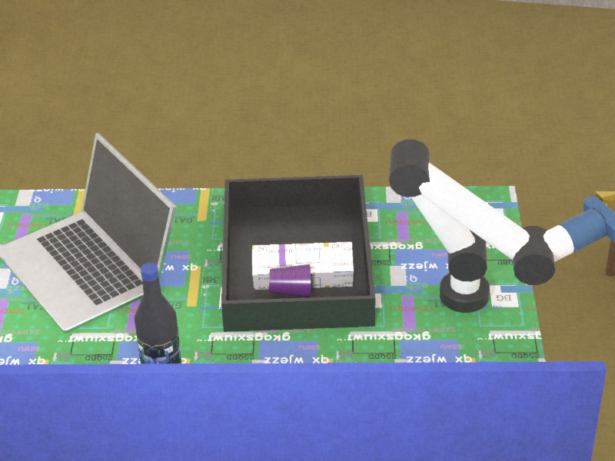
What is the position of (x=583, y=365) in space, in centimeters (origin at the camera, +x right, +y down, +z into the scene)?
(42.1, 20.6, 204.4)

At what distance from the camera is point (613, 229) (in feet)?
8.10

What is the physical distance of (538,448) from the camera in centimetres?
214.8

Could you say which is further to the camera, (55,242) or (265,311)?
(55,242)

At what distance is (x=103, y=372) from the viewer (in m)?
2.05

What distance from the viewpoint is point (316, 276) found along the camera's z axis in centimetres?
269.8

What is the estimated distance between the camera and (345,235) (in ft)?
9.41

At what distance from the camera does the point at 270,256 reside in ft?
8.87

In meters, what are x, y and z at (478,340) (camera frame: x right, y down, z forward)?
(0.334, 0.216, 2.615)

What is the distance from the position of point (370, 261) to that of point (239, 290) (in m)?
0.28

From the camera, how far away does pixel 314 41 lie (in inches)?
186.76

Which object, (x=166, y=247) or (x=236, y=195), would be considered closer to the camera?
(x=166, y=247)

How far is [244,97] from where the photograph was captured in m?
4.48

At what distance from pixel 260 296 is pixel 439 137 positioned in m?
1.70

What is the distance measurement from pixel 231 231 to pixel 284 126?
4.923 ft

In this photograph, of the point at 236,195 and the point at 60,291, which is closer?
the point at 60,291

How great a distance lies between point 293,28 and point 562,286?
1.60 m

